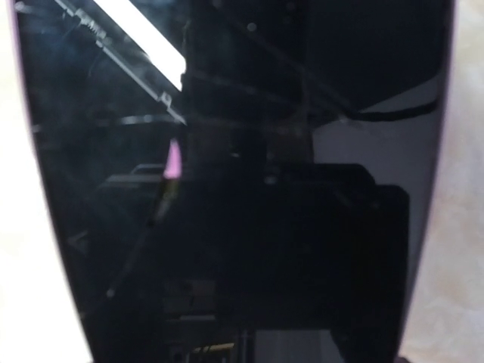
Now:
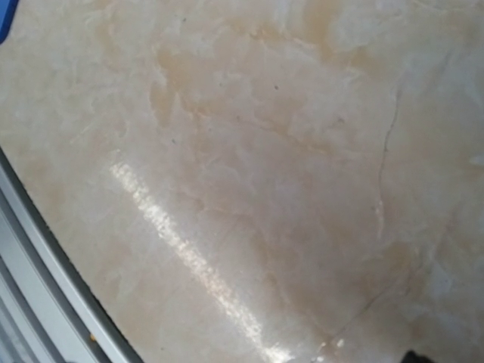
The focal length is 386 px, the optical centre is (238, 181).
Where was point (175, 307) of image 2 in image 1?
out of view
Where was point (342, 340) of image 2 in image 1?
out of view
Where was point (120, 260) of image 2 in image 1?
out of view
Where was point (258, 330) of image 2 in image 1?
out of view
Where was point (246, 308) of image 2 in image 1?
out of view
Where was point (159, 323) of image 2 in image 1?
out of view
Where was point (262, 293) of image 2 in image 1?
out of view
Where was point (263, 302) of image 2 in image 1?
out of view
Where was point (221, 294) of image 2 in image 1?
out of view
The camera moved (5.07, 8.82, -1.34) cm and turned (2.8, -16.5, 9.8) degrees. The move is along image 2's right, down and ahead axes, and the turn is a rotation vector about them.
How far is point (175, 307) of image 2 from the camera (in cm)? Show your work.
Match in image 1: out of view, so can't triangulate
Depth ≈ 20.4 cm
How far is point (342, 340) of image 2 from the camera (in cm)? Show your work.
Match in image 1: out of view, so can't triangulate
Depth ≈ 17.9 cm
